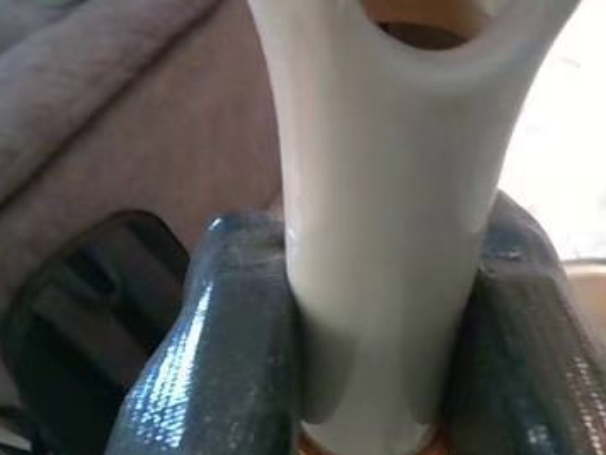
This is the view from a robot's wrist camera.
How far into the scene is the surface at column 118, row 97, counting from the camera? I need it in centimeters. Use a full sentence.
The range from the camera to the surface at column 118, row 97 is 90.3 cm.
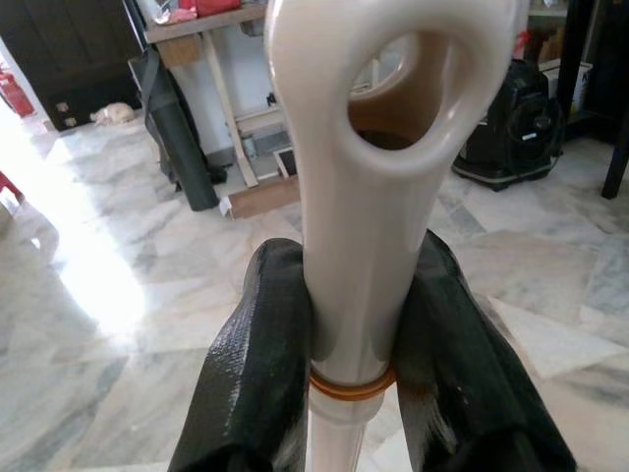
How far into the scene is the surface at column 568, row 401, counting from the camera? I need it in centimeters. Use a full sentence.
The range from the camera to the surface at column 568, row 401 is 84.9 cm.
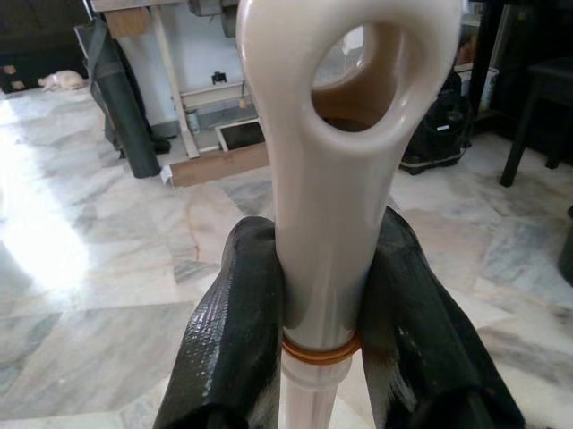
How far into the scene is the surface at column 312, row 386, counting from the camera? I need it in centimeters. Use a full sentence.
The range from the camera to the surface at column 312, row 386 is 10.5 cm.
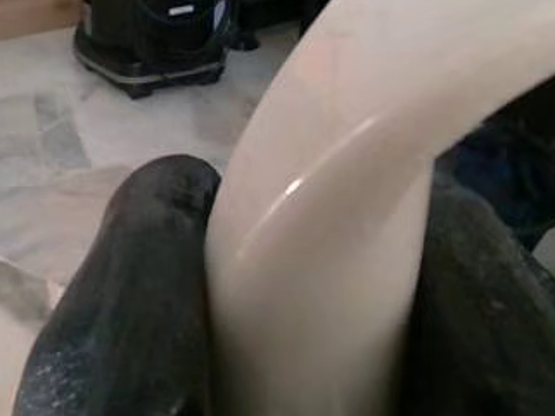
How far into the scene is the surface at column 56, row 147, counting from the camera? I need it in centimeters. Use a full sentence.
The range from the camera to the surface at column 56, row 147 is 131.6 cm.
